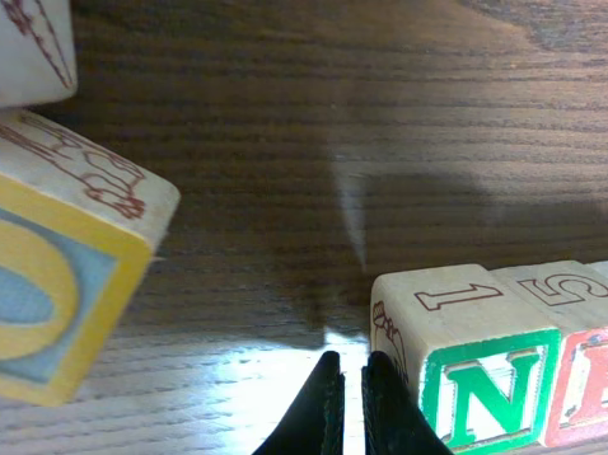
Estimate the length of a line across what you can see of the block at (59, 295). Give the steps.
Physical size ≈ 4.4 cm
Endpoints: (59, 126), (59, 402)
Size in pixels = 402 − 126 = 276 px
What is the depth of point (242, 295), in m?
0.09
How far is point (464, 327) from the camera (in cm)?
7.9
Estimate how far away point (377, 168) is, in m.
0.09
